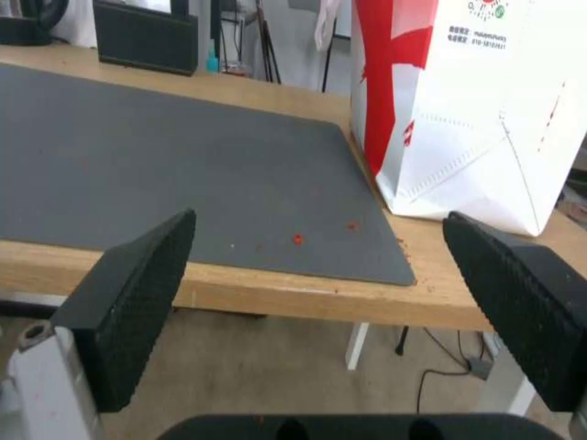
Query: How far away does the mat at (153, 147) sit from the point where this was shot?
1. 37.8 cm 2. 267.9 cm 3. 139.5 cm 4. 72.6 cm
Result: 1. 37.8 cm
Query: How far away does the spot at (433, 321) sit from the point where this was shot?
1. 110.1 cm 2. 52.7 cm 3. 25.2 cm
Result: 3. 25.2 cm
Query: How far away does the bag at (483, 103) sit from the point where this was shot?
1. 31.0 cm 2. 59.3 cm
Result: 1. 31.0 cm
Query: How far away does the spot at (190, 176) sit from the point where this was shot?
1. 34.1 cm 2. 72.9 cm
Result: 1. 34.1 cm
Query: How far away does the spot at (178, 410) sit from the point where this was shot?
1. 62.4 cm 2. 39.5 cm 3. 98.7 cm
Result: 3. 98.7 cm
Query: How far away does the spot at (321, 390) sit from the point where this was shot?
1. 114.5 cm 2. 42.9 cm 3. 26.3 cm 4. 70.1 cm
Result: 1. 114.5 cm
